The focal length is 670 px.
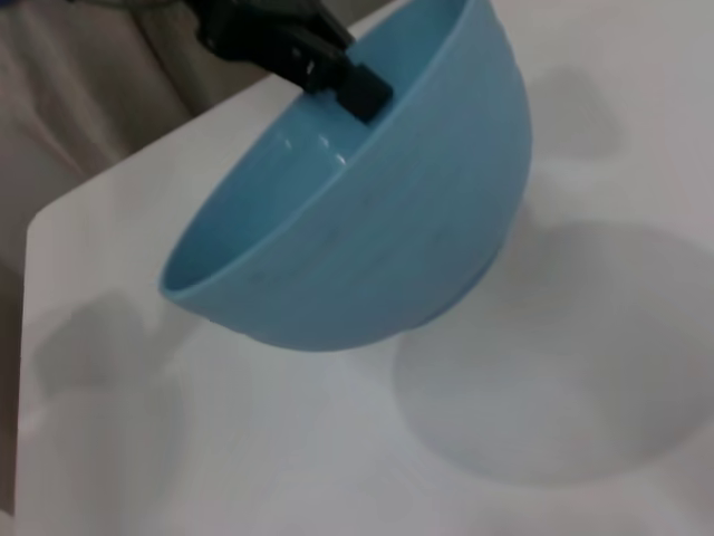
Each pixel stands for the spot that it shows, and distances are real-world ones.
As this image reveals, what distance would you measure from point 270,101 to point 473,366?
14.00 inches

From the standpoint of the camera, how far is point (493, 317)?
0.32 metres

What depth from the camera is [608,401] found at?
0.27 meters

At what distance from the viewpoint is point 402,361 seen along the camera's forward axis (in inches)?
12.74

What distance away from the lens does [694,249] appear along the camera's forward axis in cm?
29.9

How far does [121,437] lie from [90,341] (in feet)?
0.32

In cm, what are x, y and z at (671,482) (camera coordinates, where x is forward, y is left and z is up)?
(23.6, -10.6, -7.4)

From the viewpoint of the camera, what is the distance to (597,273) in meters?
0.31

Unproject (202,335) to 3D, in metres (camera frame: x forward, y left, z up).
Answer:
(0.402, 0.096, -0.039)

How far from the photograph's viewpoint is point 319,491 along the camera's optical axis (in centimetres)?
29.5

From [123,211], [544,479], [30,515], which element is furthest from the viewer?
[123,211]

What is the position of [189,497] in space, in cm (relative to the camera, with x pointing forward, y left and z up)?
(32.5, 8.4, -10.9)

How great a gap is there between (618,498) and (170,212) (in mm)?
387

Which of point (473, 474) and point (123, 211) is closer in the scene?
point (473, 474)

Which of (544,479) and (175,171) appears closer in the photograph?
(544,479)

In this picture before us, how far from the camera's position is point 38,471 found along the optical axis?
0.39 metres

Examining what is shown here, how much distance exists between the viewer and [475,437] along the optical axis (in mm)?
280

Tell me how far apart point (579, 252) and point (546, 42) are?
0.669 feet

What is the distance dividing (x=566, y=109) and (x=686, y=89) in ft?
0.21

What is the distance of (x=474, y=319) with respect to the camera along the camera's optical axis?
12.69 inches

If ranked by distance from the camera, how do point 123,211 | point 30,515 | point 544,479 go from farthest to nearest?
point 123,211, point 30,515, point 544,479

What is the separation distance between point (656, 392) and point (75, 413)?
32.0 centimetres

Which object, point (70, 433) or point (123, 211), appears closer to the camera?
point (70, 433)
